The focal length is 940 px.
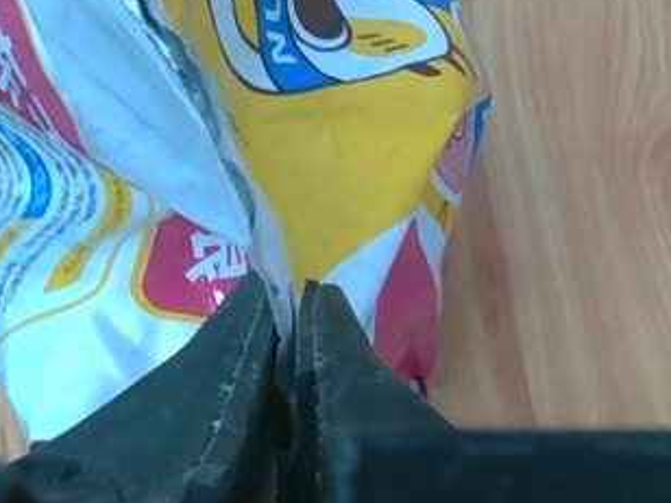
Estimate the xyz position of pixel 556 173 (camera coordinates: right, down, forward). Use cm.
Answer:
(9.6, -3.4, 40.4)

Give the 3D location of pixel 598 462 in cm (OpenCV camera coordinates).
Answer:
(0.9, 0.8, 3.4)

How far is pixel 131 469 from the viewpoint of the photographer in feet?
0.256

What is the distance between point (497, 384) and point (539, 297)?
0.040 metres

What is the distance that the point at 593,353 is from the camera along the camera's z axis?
15.22 inches

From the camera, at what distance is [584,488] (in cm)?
3.4

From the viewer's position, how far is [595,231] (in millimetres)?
398

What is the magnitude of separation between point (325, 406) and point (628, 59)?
0.363 m

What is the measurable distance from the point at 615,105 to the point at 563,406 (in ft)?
0.439

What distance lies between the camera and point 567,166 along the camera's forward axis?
405mm

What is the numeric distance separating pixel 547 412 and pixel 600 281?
5.9cm

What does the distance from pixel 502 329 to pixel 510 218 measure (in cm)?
4.8

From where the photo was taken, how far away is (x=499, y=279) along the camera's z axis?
394 millimetres

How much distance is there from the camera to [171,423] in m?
0.089

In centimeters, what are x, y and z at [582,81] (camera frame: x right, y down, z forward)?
(11.0, -7.6, 41.3)

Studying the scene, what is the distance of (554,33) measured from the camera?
41.9 cm

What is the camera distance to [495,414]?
0.382 metres
